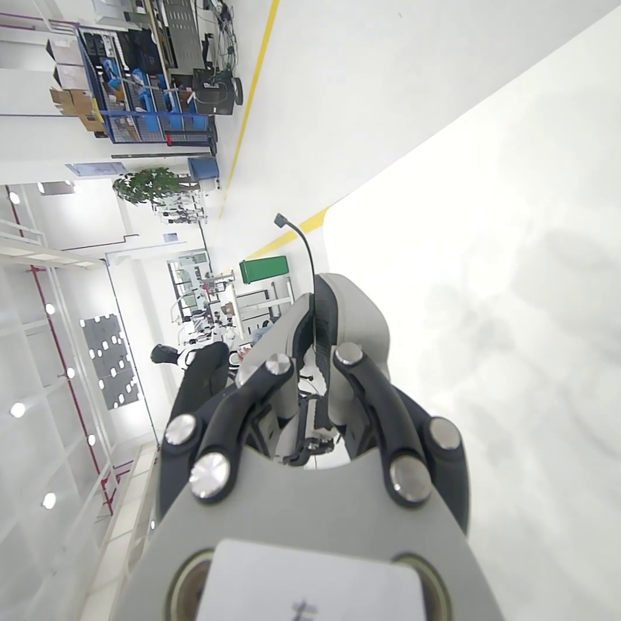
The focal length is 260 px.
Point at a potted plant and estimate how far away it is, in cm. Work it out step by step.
Position in the image: (152, 184)
Edges: (117, 195), (187, 179)
Size in pixels = √((187 − 117)² + (195 − 179)²) = 72 px
Real size ≈ 123.2 cm
Distance from the camera = focal length × real size / size in pixels = 260 × 123.2 / 72 = 444.9 cm
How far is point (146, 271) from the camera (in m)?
5.78
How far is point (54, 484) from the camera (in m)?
4.54
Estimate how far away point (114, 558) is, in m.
4.55
